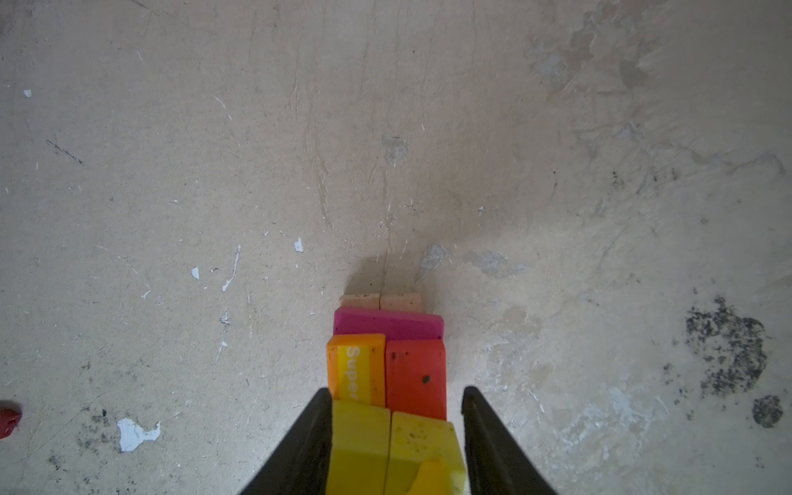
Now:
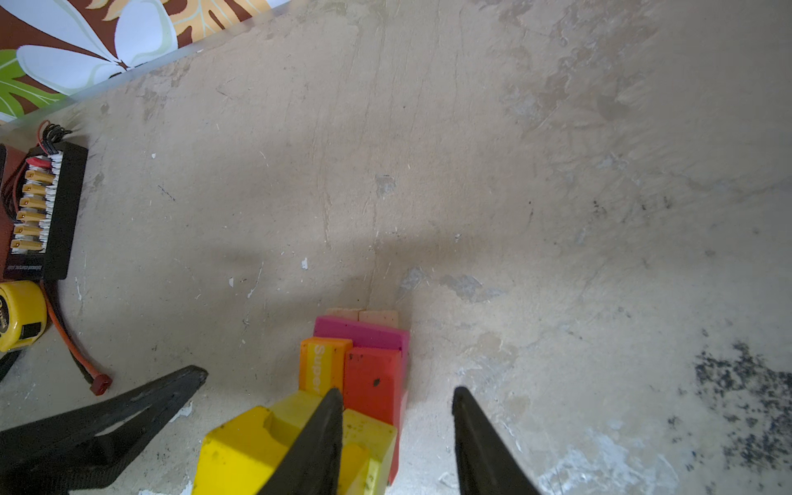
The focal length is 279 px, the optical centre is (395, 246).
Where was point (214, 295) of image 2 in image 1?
[172, 291]
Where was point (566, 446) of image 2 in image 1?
[583, 401]
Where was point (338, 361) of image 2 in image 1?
[377, 362]
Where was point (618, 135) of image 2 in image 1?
[637, 104]
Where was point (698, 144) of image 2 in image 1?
[703, 118]
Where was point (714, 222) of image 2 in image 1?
[709, 193]
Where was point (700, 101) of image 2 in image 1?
[707, 74]
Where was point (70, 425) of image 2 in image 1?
moved
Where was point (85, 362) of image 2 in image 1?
out of view
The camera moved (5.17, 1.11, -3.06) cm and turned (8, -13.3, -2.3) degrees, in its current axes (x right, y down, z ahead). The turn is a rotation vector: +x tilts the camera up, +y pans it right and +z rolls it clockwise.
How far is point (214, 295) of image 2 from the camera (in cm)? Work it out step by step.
Match in image 1: (172, 291)
Lens distortion: small
Corrected for the turn = (172, 291) rotated by (-8, 13.3, 2.3) degrees = (256, 316)
Shift in x = 256 - 214 = 42 px
Pixels from centre = 256 - 395 = -139 px
Depth = (focal length · move right - pixels from centre · move ahead) / shift = (279 · 5.17 - (-139) · (-3.06)) / 42 = (1442.43 - 425.34) / 42 = 1017.09 / 42 = 24.2 cm
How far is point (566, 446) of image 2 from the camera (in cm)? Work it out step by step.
Match in image 1: (583, 401)
Lens distortion: small, but non-square pixels can throw off triangulation
Estimated depth ≈ 16.0 cm
